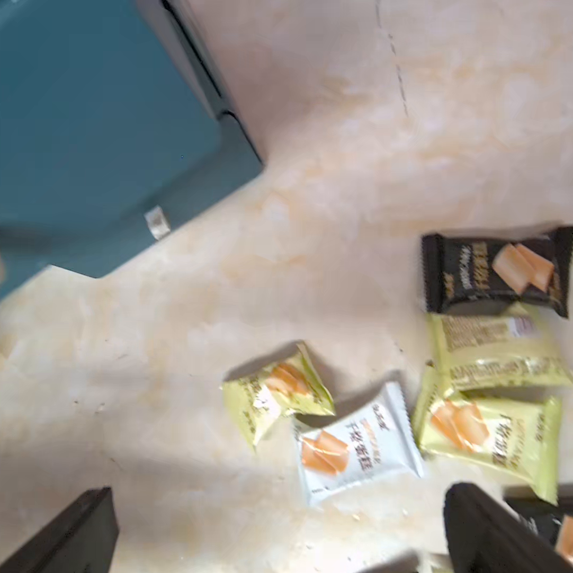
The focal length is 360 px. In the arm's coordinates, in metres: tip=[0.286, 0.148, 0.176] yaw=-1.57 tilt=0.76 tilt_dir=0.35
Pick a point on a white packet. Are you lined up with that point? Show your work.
White packet: pixel (362, 448)
Spot straight below the gripper: (346, 452)
Gap right in the image ≈ 0.010 m
Gap up in the image ≈ 0.002 m
Image right, in the arm's axes = (cos(yaw), sin(yaw)) = (cos(-1.57), sin(-1.57)) = (0.001, -1.000)
Image up, in the arm's axes = (-sin(yaw), cos(yaw)) = (1.000, 0.001)
Move = gap right * image right + gap up * image up = 0.010 * (0.001, -1.000) + 0.002 * (1.000, 0.001) = (0.002, -0.010) m
Target = tip + move = (0.286, 0.148) + (0.002, -0.010) = (0.288, 0.138) m
Distance to move = sqrt(0.002^2 + (-0.010)^2) = 0.010 m
Lined up (within 0.02 m)? 0.010 < 0.02, so yes
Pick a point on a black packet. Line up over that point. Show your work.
Black packet: pixel (471, 268)
Spot straight below the gripper: (346, 452)
Gap right in the image ≈ 0.085 m
Gap up in the image ≈ 0.110 m
Image right, in the arm's axes = (cos(yaw), sin(yaw)) = (cos(-1.57), sin(-1.57)) = (0.001, -1.000)
Image up, in the arm's axes = (-sin(yaw), cos(yaw)) = (1.000, 0.001)
Move = gap right * image right + gap up * image up = 0.085 * (0.001, -1.000) + 0.110 * (1.000, 0.001) = (0.110, -0.085) m
Target = tip + move = (0.286, 0.148) + (0.110, -0.085) = (0.396, 0.063) m
Distance to move = sqrt(0.110^2 + (-0.085)^2) = 0.139 m
Lined up before the move (within 0.02 m)? 0.139 >= 0.02, so no
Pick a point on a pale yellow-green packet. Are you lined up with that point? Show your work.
Pale yellow-green packet: pixel (500, 433)
Spot straight below the gripper: (346, 452)
Gap right in the image ≈ 0.091 m
Gap up in the image ≈ 0.013 m
Image right, in the arm's axes = (cos(yaw), sin(yaw)) = (cos(-1.57), sin(-1.57)) = (0.001, -1.000)
Image up, in the arm's axes = (-sin(yaw), cos(yaw)) = (1.000, 0.001)
Move = gap right * image right + gap up * image up = 0.091 * (0.001, -1.000) + 0.013 * (1.000, 0.001) = (0.013, -0.091) m
Target = tip + move = (0.286, 0.148) + (0.013, -0.091) = (0.299, 0.057) m
Distance to move = sqrt(0.013^2 + (-0.091)^2) = 0.092 m
Lined up (within 0.02 m)? 0.092 >= 0.02, so no
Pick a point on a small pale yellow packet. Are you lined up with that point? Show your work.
Small pale yellow packet: pixel (492, 351)
Spot straight below the gripper: (346, 452)
Gap right in the image ≈ 0.088 m
Gap up in the image ≈ 0.057 m
Image right, in the arm's axes = (cos(yaw), sin(yaw)) = (cos(-1.57), sin(-1.57)) = (0.001, -1.000)
Image up, in the arm's axes = (-sin(yaw), cos(yaw)) = (1.000, 0.001)
Move = gap right * image right + gap up * image up = 0.088 * (0.001, -1.000) + 0.057 * (1.000, 0.001) = (0.057, -0.088) m
Target = tip + move = (0.286, 0.148) + (0.057, -0.088) = (0.343, 0.060) m
Distance to move = sqrt(0.057^2 + (-0.088)^2) = 0.105 m
Lined up (within 0.02 m)? 0.105 >= 0.02, so no
